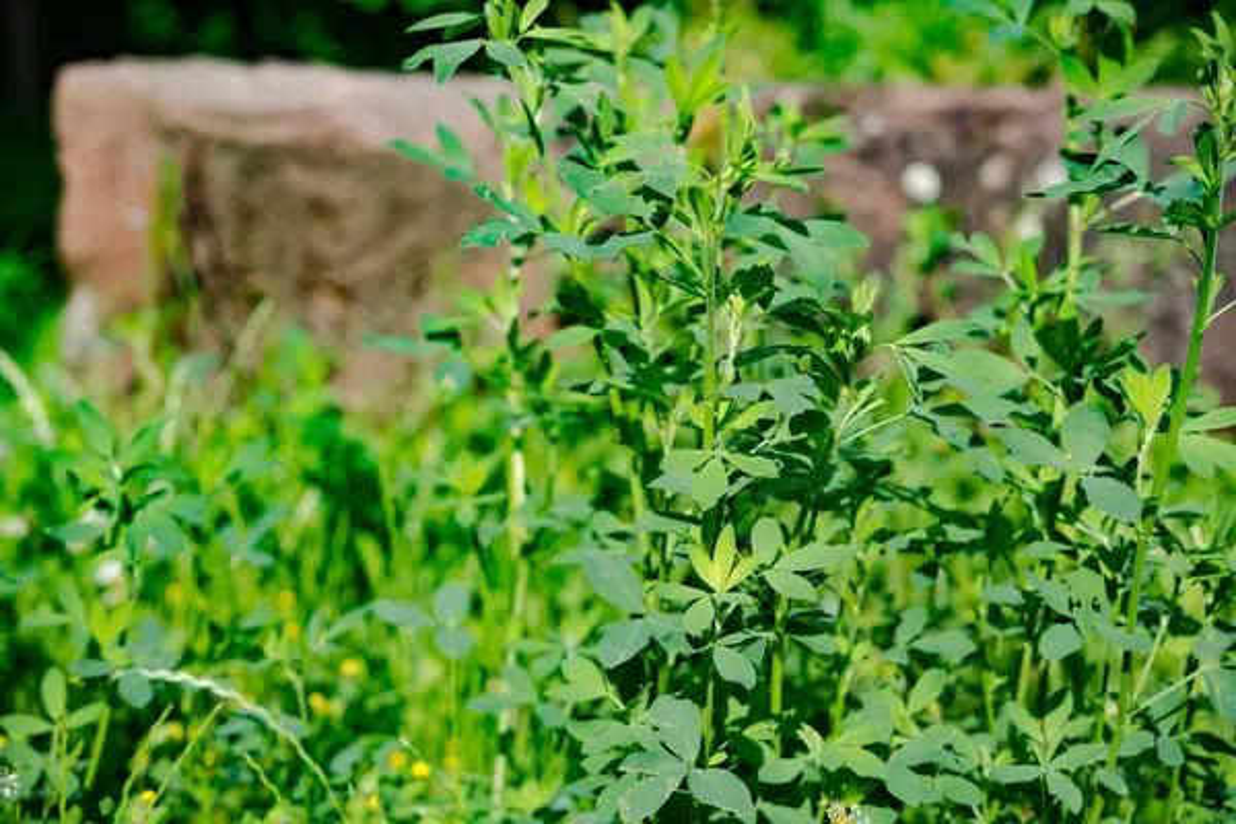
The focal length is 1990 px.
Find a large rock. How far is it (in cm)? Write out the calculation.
Pixel: (402, 217)
Endpoints: (64, 184), (1226, 250)
Size in pixels = √((1226 − 64)² + (250 − 184)²) = 1164 px
Real size ≈ 95.2 cm
Depth = focal length × real size ÷ size in pixels = 1990 × 95.2 ÷ 1164 = 162.8 cm
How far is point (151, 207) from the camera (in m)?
1.64
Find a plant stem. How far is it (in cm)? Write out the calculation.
Pixel: (709, 342)
Endpoints: (709, 452), (711, 237)
Size in pixels = √((711 − 709)² + (452 − 237)²) = 215 px
Real size ≈ 8.5 cm
Depth = focal length × real size ÷ size in pixels = 1990 × 8.5 ÷ 215 = 78.7 cm
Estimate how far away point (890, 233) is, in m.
1.60
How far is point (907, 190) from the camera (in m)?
1.60
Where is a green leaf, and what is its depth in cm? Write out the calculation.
Pixel: (596, 250)
Endpoints: (546, 248), (651, 239)
Size in pixels = √((651 − 546)² + (248 − 239)²) = 105 px
Real size ≈ 4.2 cm
Depth = focal length × real size ÷ size in pixels = 1990 × 4.2 ÷ 105 = 79.6 cm
